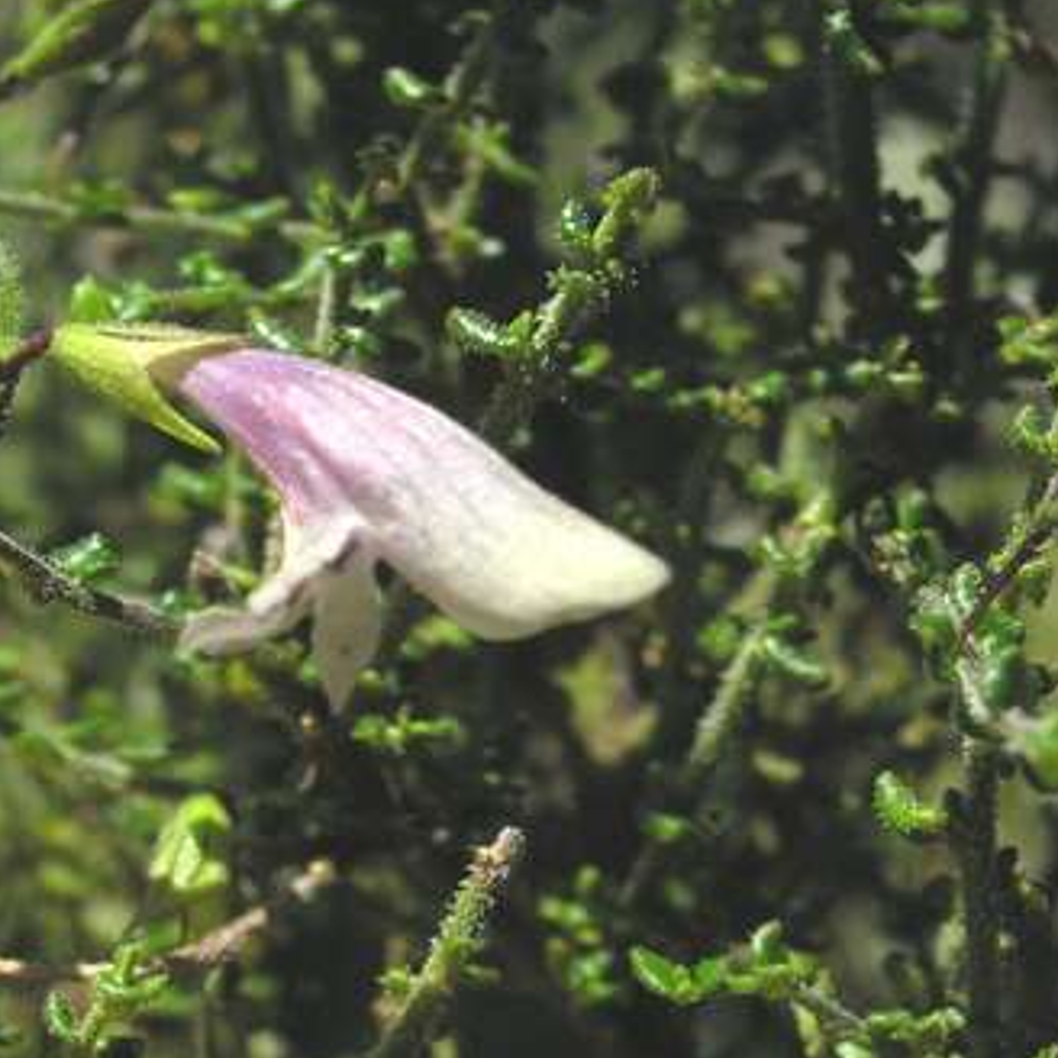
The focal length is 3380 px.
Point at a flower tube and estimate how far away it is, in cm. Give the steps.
Location: (385, 514)
Opposite edges: (62, 353), (630, 604)
Apparent span = √((630 − 62)² + (604 − 353)²) = 621 px
Actual span ≈ 2.4 cm
Depth = focal length × actual span ÷ apparent span = 3380 × 2.4 ÷ 621 = 13.1 cm
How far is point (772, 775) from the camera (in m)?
0.167
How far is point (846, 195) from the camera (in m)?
0.156
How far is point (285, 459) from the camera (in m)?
0.135
